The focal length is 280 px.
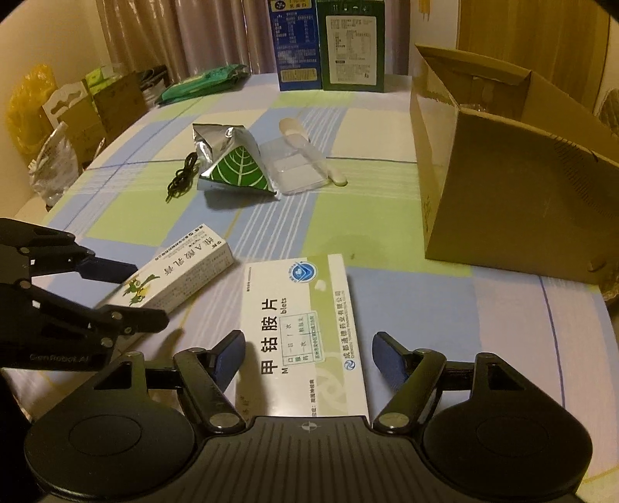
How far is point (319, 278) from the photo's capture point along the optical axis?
7.32 inches

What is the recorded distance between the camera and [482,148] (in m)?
0.142

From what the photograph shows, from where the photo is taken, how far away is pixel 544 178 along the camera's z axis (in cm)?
13.7

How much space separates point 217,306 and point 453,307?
0.181m

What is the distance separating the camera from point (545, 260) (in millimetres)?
187

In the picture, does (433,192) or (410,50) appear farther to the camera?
(410,50)

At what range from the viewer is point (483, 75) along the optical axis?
320mm

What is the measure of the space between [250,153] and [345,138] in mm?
140

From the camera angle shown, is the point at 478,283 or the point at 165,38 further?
the point at 165,38

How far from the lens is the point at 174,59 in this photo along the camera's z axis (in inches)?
47.55

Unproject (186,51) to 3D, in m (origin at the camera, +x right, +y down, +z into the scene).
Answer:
(-0.691, -1.233, 1.208)

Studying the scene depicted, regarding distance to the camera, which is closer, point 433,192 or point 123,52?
point 433,192

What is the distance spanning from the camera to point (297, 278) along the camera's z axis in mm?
188

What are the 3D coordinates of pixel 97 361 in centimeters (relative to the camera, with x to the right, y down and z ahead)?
(-10.5, 4.7, 11.2)

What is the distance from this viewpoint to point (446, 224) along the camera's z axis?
7.71 inches

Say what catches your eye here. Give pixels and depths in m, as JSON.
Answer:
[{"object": "wider white tablet box", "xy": [302, 332], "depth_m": 0.165}]

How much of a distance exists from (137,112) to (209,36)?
58.7cm

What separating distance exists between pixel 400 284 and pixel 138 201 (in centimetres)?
32.9
